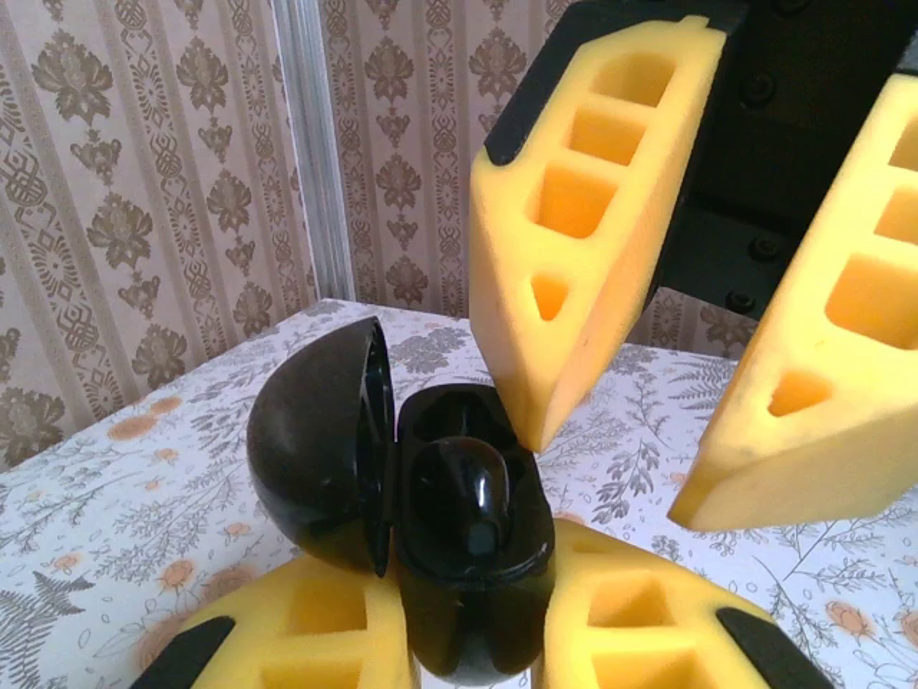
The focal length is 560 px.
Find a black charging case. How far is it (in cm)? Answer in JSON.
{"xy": [441, 484], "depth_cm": 6.9}
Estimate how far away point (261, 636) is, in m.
0.06
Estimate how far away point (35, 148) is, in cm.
46.1
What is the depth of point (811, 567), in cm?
34.1
